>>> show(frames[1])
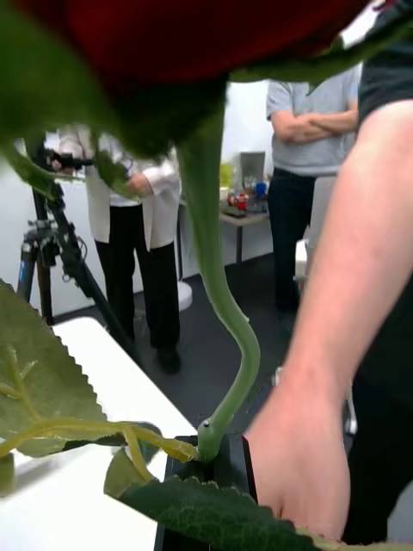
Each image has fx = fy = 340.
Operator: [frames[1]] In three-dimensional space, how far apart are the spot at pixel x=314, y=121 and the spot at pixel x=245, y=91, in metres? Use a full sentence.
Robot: As the crow flies, the spot at pixel x=314, y=121 to the spot at pixel x=245, y=91 is 1.10 m.
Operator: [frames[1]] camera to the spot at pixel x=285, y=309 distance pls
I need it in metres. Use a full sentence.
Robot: The spot at pixel x=285, y=309 sits 2.21 m from the camera.
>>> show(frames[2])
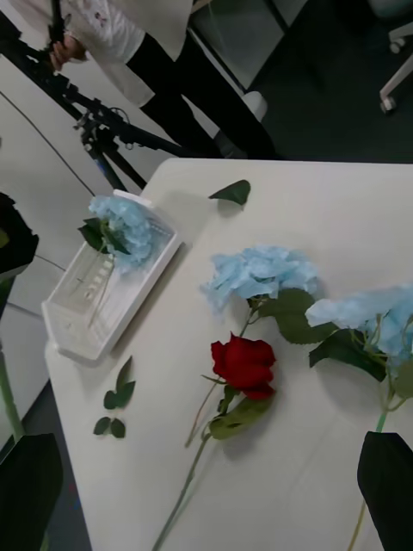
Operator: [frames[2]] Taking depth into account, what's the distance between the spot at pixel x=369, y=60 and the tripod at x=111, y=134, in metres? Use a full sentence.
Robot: The distance from the spot at pixel x=369, y=60 to the tripod at x=111, y=134 is 1.46 m.
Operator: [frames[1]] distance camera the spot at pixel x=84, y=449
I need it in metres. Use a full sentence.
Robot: The spot at pixel x=84, y=449 has a depth from the camera of 0.58 m.
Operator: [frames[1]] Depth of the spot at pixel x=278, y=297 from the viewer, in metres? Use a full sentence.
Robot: The photo places the spot at pixel x=278, y=297 at a depth of 2.20 m.
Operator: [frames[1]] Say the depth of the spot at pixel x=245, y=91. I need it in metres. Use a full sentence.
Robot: Relative to the camera, the spot at pixel x=245, y=91 sits at a depth of 2.45 m.
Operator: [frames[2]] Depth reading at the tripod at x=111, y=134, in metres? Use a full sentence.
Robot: In camera coordinates, the tripod at x=111, y=134 has a depth of 1.20 m.
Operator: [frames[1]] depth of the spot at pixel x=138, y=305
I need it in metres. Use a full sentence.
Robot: The camera is separated from the spot at pixel x=138, y=305 by 2.47 m.
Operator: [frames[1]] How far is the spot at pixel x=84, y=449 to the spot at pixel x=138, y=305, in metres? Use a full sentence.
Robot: A string stretched from the spot at pixel x=84, y=449 to the spot at pixel x=138, y=305 would measure 1.91 m.
